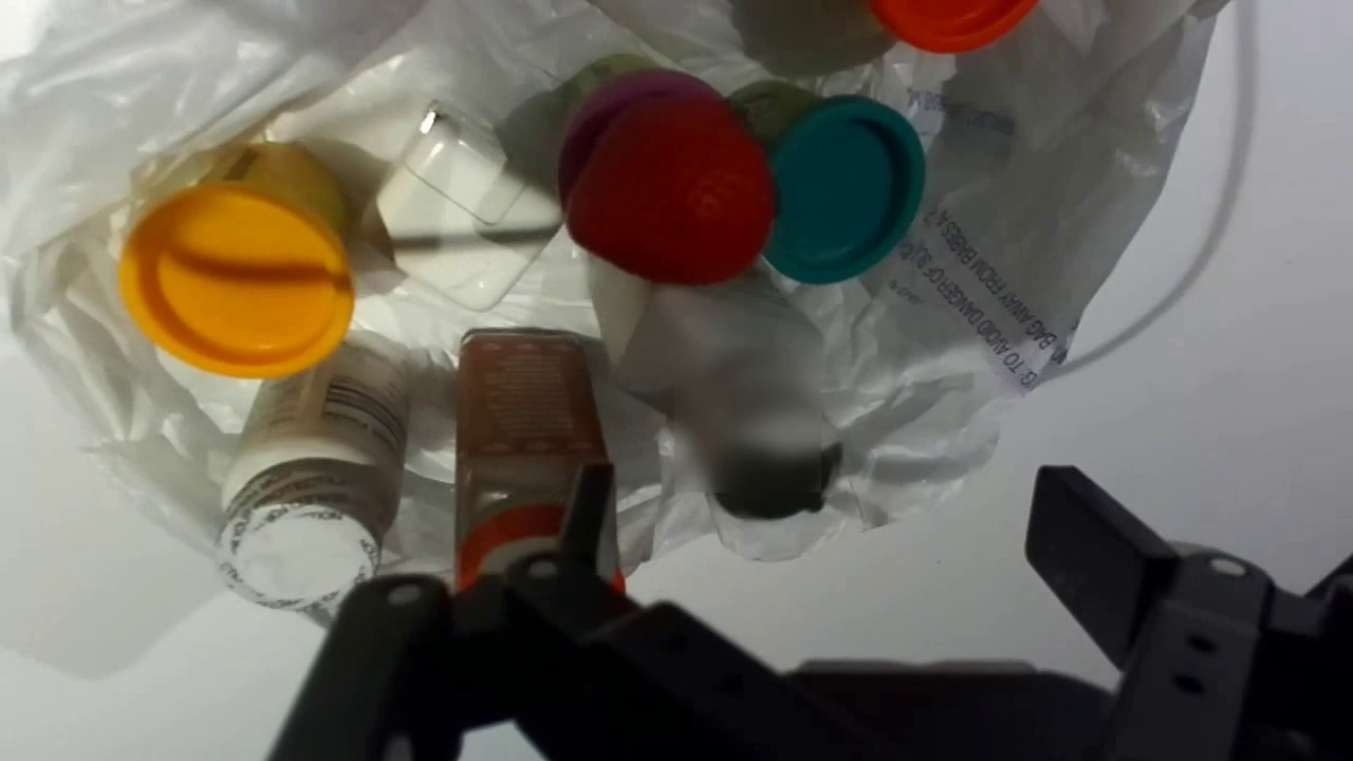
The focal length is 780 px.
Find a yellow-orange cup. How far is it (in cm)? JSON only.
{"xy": [239, 280], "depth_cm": 19.1}
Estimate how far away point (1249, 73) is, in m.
0.283
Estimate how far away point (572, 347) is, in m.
0.268
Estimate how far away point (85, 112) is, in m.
0.164
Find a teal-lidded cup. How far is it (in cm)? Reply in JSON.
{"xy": [845, 190], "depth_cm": 20.6}
